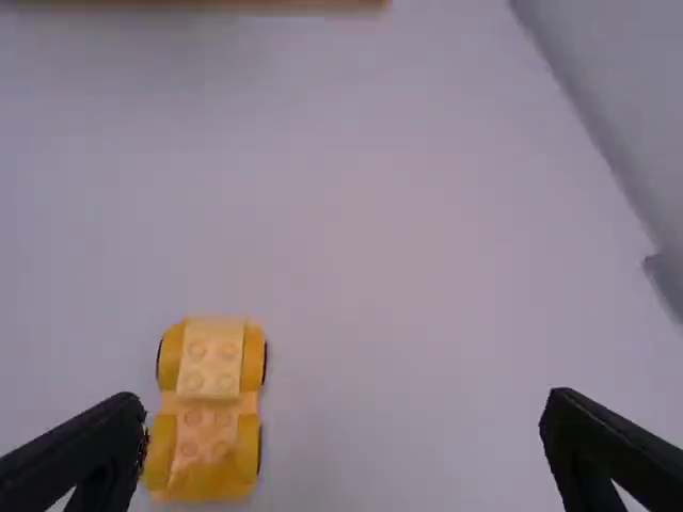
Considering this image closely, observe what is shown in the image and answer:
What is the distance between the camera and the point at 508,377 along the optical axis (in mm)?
299

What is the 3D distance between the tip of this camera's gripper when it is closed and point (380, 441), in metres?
0.184

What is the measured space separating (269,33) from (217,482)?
373 millimetres

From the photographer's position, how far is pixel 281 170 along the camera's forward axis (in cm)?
32.9

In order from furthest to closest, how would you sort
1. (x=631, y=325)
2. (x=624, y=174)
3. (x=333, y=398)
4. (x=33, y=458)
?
(x=624, y=174) > (x=631, y=325) > (x=333, y=398) > (x=33, y=458)

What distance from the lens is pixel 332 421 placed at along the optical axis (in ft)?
0.848

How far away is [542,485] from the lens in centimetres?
27.2

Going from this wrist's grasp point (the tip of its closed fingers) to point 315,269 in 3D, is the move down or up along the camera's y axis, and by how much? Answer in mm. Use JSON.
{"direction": "up", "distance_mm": 29}

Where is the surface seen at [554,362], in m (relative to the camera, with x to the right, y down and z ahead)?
(0.159, 0.076, 0.314)

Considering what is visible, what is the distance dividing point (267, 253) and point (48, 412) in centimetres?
15.6

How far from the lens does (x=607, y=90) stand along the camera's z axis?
1.440 ft

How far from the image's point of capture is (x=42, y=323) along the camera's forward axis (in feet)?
0.801

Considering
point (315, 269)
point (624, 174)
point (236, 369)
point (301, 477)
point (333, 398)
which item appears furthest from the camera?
point (624, 174)

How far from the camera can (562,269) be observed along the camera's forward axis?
0.354 metres

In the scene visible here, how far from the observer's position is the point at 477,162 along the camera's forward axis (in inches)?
15.09

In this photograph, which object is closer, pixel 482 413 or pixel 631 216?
pixel 482 413

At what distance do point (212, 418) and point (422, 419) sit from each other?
132 millimetres

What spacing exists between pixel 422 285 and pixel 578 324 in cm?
13.6

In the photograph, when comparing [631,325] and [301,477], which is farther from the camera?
[631,325]

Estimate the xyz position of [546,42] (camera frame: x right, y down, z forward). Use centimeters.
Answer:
(24.4, -26.2, 49.6)

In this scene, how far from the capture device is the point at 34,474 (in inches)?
2.49

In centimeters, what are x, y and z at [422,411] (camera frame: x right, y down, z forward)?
(5.2, 9.9, 27.4)

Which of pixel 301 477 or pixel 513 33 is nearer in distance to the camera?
pixel 301 477

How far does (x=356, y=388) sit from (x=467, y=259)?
0.139 meters

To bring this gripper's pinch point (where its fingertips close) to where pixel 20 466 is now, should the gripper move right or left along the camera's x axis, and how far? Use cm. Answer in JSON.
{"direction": "left", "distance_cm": 4.9}

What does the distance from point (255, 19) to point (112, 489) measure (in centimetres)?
41.8

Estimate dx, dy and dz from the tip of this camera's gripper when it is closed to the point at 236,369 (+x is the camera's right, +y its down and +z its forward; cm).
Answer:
(-5.7, 2.3, 12.6)
